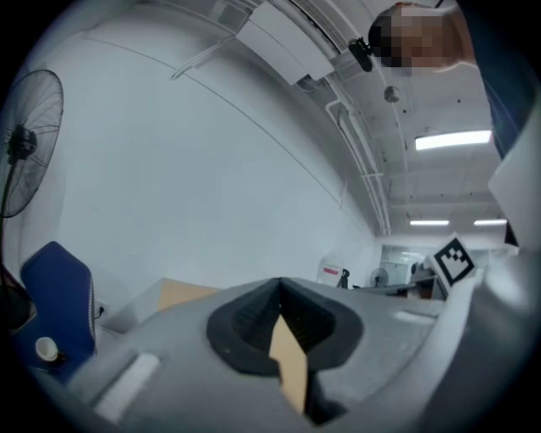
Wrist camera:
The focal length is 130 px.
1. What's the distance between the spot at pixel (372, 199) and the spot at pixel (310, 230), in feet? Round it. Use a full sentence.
Measured in 3D, the distance from the spot at pixel (372, 199) to the spot at pixel (310, 230) is 7ft.
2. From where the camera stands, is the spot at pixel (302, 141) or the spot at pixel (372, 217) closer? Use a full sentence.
When the spot at pixel (302, 141) and the spot at pixel (372, 217) are compared by distance to the camera, the closer is the spot at pixel (302, 141).
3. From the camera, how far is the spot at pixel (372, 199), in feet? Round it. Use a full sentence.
In camera coordinates, the spot at pixel (372, 199) has a depth of 8ft.
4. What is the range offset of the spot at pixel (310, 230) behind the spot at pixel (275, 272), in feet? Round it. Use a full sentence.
In this image, the spot at pixel (310, 230) is behind the spot at pixel (275, 272) by roughly 1ft.
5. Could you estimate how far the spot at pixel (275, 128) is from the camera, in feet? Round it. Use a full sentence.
The spot at pixel (275, 128) lies at roughly 4ft from the camera.
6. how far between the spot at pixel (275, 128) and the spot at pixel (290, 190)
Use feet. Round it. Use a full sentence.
A string stretched from the spot at pixel (275, 128) to the spot at pixel (290, 190) would measure 2ft.
